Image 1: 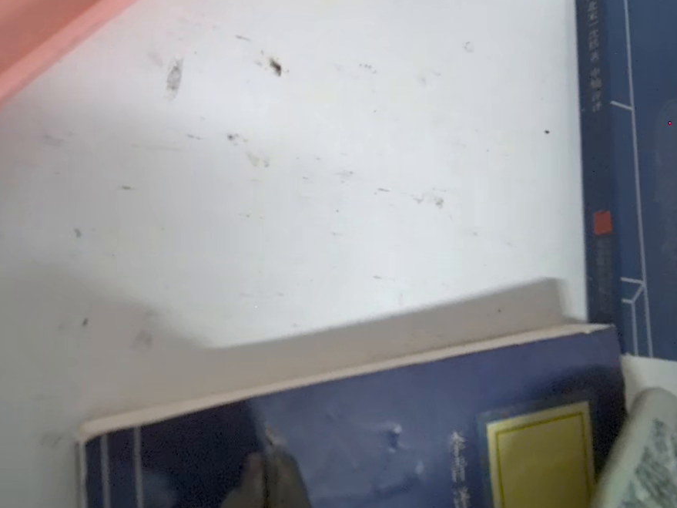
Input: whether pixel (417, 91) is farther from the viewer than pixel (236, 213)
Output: Yes
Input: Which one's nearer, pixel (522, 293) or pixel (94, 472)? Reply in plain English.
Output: The nearer one is pixel (94, 472).
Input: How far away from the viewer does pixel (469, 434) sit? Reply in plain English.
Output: About 115 millimeters from the camera.
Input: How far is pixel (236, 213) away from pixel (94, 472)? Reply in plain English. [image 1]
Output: Just about 52 millimeters.
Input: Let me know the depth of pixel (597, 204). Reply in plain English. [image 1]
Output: 166 millimeters, roughly.
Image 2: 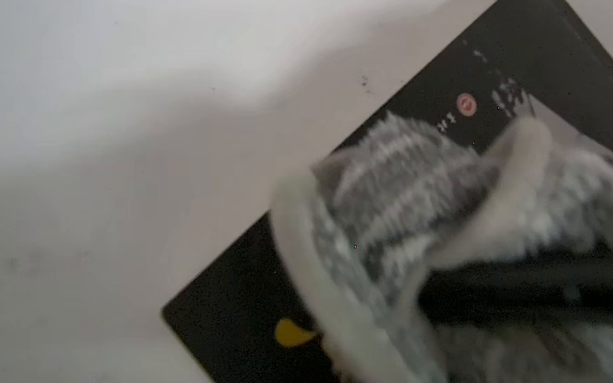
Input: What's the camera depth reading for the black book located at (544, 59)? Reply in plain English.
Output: Close to 132 millimeters.
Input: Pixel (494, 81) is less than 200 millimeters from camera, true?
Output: Yes
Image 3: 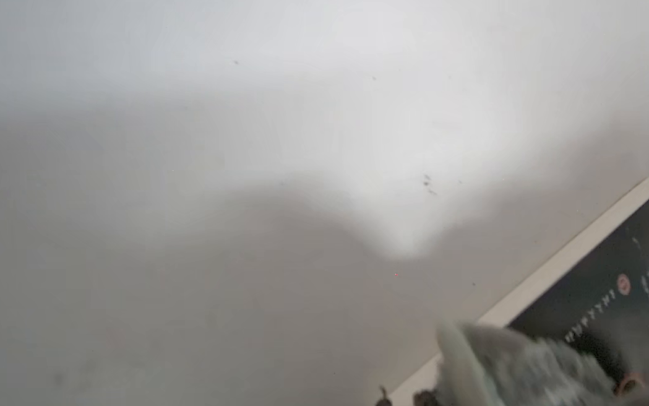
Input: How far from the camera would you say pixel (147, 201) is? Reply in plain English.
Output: Maybe 99 millimeters.
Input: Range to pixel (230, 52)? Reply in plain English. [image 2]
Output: 118 millimeters, roughly.
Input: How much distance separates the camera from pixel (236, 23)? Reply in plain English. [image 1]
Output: It's 112 millimeters away.
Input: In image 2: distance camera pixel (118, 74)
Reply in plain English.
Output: The depth is 111 millimeters.
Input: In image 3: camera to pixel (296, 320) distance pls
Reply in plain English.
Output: It's 105 millimeters away.
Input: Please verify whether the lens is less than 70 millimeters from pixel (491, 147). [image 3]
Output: No
